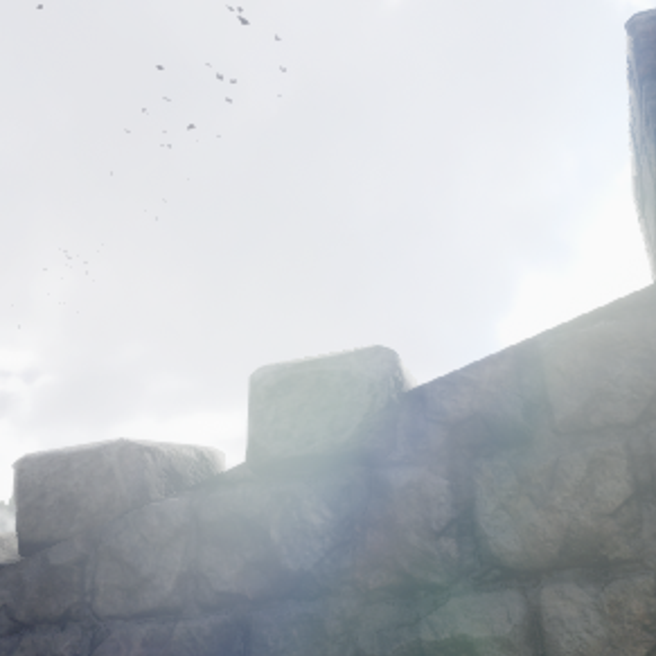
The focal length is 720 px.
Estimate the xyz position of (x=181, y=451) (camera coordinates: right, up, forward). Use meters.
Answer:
(-0.69, -0.61, 3.62)

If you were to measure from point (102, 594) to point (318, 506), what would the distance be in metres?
0.99

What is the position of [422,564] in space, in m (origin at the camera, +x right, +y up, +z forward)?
(0.36, -0.88, 2.65)

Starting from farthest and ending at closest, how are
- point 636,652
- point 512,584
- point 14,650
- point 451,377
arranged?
point 14,650
point 451,377
point 512,584
point 636,652

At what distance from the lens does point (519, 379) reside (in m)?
2.78

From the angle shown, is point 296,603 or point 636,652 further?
point 296,603

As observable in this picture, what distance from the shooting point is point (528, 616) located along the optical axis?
8.00ft

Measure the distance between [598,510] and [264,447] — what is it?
1355 millimetres

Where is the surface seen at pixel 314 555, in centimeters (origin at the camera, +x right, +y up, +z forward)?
(-4, -88, 283)

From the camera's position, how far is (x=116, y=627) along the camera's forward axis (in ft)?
9.96

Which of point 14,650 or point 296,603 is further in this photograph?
point 14,650

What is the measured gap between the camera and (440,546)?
265cm

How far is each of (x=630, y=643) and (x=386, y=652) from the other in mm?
843

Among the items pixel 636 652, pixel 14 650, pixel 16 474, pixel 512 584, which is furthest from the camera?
pixel 16 474

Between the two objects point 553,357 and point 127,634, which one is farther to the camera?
point 127,634

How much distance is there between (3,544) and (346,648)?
1877 mm

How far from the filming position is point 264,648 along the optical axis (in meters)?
2.76

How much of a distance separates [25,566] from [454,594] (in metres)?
1.91

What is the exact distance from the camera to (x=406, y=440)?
113 inches

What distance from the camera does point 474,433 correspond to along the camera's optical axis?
2.76 m

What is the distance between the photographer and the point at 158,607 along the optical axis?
3.00 m

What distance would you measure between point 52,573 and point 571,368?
7.70 feet

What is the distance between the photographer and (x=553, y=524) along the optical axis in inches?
99.3
